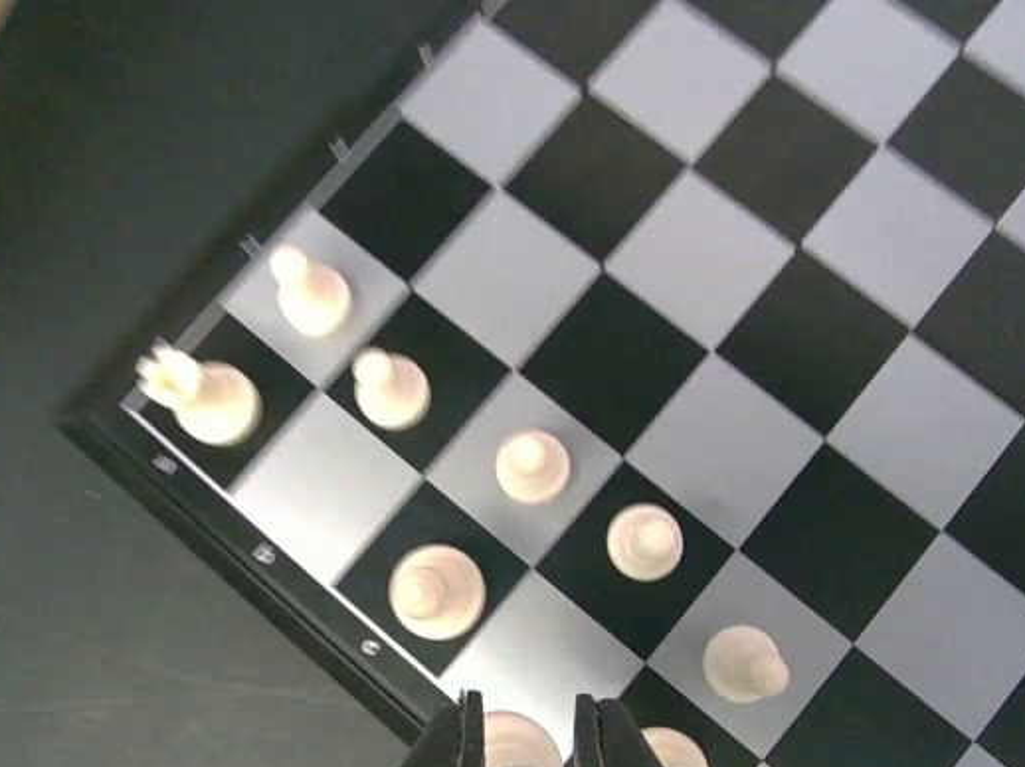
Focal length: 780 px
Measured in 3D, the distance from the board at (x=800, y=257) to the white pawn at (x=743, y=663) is 92 mm.
